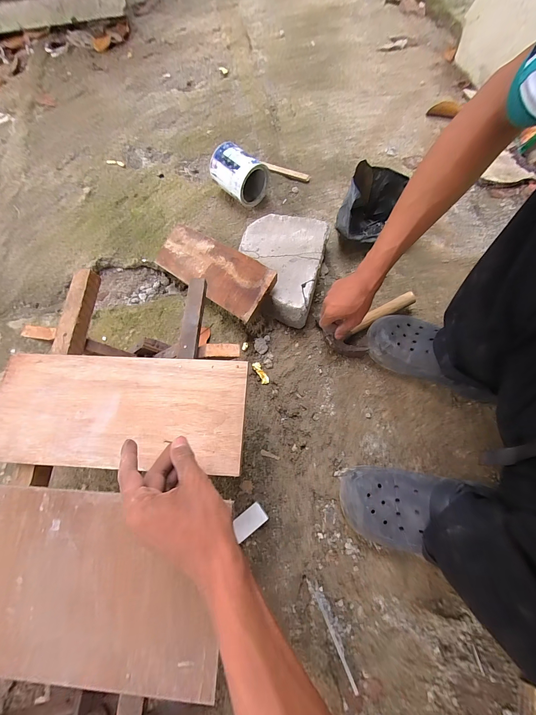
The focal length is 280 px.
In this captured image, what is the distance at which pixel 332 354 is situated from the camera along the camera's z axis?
0.615 m

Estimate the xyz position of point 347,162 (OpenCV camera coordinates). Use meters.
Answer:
(0.249, -0.608, 0.873)

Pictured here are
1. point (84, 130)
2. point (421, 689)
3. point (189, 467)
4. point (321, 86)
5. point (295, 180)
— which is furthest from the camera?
point (321, 86)

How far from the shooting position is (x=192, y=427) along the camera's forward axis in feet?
1.205

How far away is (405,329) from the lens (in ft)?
1.820

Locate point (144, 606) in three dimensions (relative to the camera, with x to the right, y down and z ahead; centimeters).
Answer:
(-13.1, 26.6, 29.8)

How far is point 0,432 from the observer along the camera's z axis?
37.4 cm

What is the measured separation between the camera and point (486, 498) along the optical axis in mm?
392

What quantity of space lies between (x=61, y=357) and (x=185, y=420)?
21.1cm

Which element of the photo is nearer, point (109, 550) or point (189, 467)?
point (189, 467)

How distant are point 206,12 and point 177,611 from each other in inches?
83.63

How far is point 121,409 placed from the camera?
0.380 meters

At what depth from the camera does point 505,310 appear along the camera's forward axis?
33.8 centimetres

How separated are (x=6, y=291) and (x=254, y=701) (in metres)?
0.924

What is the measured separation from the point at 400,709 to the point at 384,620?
0.317 ft

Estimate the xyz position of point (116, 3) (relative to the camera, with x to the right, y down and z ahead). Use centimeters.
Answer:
(-60.4, -141.2, 111.6)

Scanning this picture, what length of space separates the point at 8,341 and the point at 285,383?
654mm

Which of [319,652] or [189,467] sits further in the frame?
[319,652]

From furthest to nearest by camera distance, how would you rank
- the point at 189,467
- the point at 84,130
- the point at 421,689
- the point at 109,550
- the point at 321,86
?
the point at 321,86 → the point at 84,130 → the point at 421,689 → the point at 109,550 → the point at 189,467

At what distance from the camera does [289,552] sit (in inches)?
18.70

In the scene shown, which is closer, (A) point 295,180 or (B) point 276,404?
(B) point 276,404

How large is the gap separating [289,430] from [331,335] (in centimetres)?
21.9

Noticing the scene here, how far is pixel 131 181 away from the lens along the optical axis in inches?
33.81
